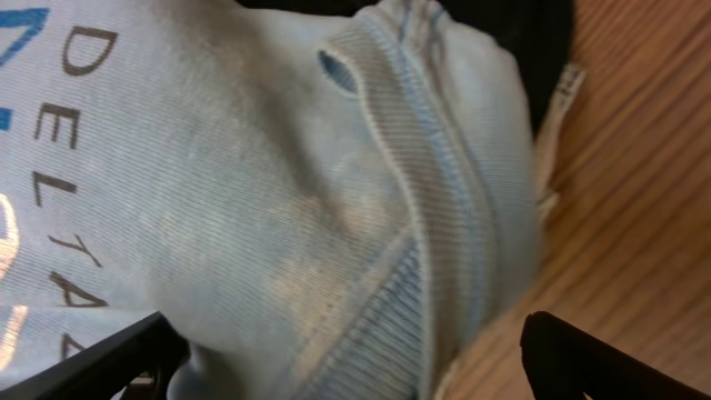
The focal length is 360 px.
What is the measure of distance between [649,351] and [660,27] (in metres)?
0.164

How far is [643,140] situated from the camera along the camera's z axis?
183mm

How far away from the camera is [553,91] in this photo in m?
0.182

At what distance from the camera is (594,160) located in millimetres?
192

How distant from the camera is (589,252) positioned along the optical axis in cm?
19.3

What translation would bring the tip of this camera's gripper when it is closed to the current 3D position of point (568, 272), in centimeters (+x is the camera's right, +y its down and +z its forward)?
(11.9, 0.6, 10.3)

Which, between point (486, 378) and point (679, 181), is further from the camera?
point (486, 378)

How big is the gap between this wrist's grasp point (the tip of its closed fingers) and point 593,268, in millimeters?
163

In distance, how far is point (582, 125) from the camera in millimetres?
195

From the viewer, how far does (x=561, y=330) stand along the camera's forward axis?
80mm

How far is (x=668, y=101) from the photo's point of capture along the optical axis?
0.179 metres

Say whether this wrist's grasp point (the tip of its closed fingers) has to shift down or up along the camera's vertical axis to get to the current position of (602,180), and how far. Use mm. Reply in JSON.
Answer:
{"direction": "up", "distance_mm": 44}

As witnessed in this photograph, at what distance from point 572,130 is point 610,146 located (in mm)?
20

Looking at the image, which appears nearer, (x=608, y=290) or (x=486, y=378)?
(x=608, y=290)

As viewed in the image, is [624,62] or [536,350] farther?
[624,62]

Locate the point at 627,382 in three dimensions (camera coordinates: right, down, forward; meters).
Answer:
(0.047, 0.031, 0.060)

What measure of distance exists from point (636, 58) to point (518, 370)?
18.2 cm

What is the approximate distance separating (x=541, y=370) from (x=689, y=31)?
0.193 m

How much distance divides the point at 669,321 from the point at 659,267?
0.027 metres

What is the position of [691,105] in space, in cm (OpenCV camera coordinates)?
(16.6, -4.6, 17.5)

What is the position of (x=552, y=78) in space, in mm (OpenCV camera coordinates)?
(103, -61, 183)

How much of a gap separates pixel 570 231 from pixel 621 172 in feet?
0.129

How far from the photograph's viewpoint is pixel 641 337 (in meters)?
0.183

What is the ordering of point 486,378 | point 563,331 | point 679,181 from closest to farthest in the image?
point 563,331
point 679,181
point 486,378

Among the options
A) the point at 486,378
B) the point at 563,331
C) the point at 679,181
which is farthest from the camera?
the point at 486,378

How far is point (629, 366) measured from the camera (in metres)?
0.064
